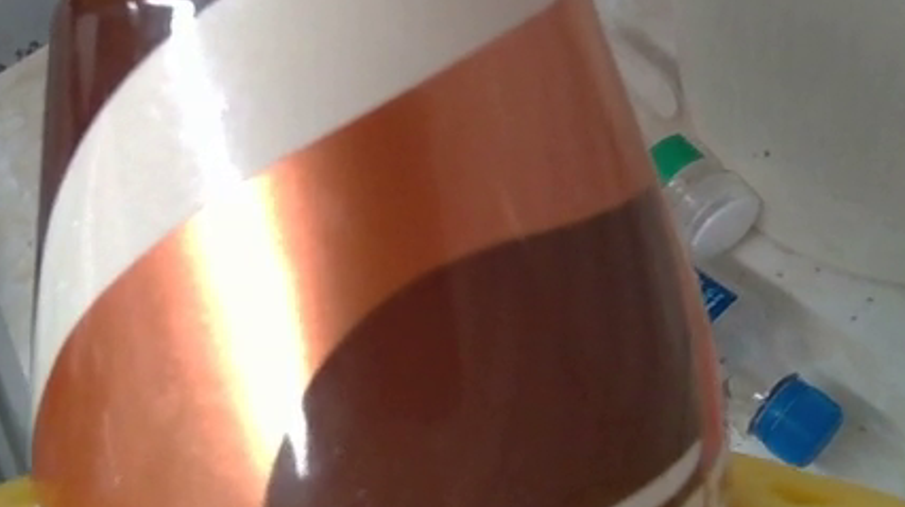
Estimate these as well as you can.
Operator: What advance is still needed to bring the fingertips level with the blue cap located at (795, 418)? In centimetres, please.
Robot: 17.3
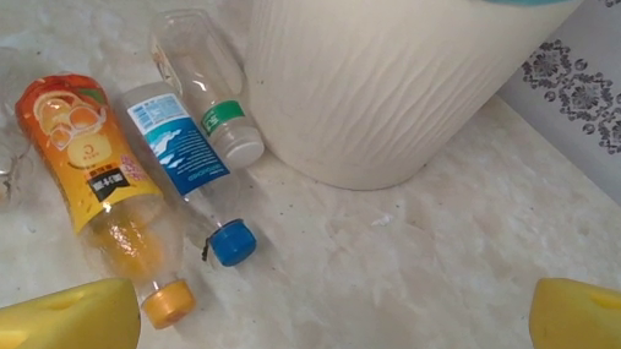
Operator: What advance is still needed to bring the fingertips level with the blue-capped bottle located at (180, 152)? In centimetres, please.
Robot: 24.8
